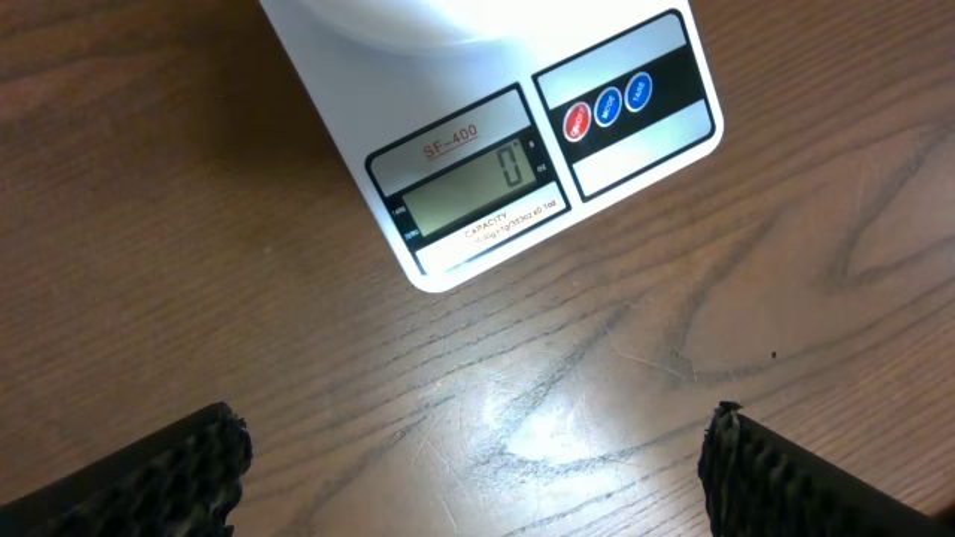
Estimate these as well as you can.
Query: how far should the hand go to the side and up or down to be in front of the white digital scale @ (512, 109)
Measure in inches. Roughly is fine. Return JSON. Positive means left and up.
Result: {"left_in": 0, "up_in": 2}
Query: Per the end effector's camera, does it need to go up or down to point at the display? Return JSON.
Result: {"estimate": "up"}
